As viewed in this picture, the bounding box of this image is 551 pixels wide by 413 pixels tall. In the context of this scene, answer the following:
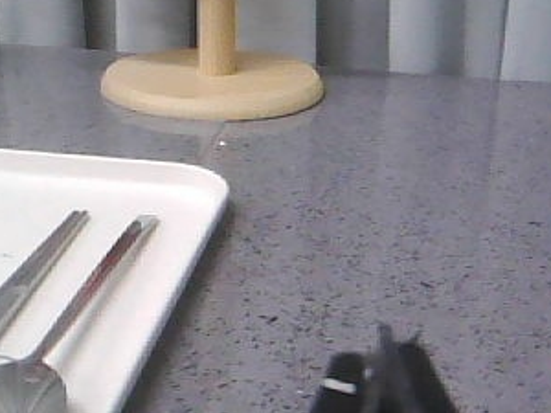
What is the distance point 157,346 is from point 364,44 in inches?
17.35

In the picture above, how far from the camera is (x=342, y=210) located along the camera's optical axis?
441 millimetres

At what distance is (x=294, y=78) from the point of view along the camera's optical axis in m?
0.622

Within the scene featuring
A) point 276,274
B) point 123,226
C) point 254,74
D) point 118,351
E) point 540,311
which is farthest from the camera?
point 254,74

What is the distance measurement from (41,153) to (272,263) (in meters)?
0.145

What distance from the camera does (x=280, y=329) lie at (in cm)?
33.5

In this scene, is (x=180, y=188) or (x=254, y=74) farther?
(x=254, y=74)

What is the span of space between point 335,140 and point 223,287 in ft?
0.642

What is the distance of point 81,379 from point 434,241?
17.4 centimetres

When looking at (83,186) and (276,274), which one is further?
(83,186)

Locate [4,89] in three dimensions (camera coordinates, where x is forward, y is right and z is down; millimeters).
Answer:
(620, -178, -78)

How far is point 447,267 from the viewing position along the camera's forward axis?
1.262 feet

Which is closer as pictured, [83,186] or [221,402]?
[221,402]

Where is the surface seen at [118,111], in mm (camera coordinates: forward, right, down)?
(580, -98, -60)

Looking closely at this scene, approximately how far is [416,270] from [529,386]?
0.090 m

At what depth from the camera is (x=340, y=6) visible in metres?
0.709

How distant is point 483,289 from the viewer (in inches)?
14.39

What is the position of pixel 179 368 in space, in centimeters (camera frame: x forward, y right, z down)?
(31.3, -3.2, 5.4)

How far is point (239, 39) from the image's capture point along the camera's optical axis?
2.319ft

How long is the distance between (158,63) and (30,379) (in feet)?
1.291

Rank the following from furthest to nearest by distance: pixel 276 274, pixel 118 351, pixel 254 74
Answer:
pixel 254 74 > pixel 276 274 > pixel 118 351

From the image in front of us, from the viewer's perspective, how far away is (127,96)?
1.926 ft

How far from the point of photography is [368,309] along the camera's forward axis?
0.350 meters
